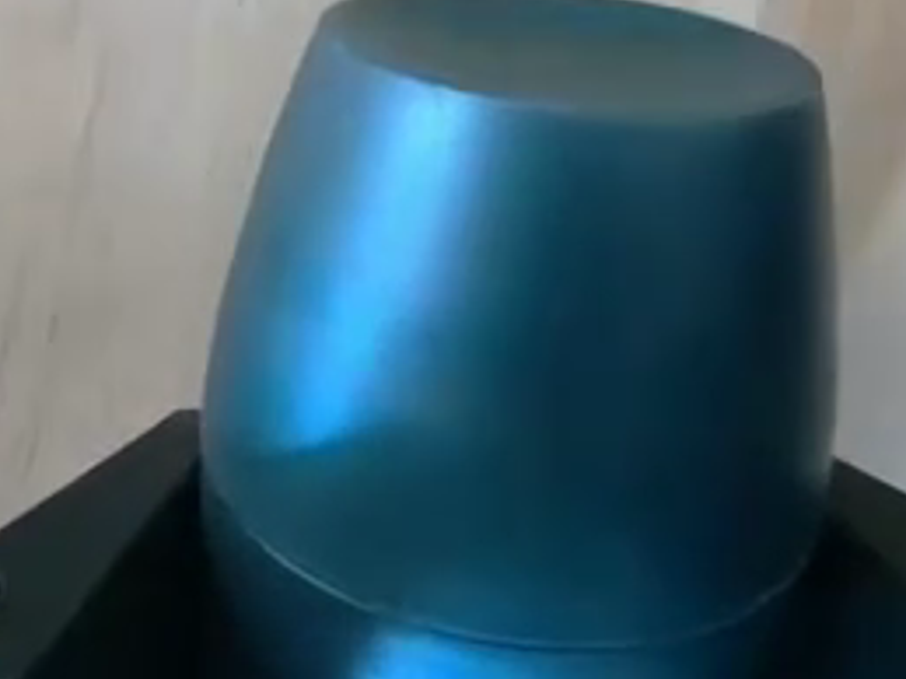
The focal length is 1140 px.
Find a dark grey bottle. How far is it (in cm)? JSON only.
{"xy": [519, 274], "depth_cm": 6.4}
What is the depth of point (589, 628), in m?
0.068
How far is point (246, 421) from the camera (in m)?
0.076
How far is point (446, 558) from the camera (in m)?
0.068
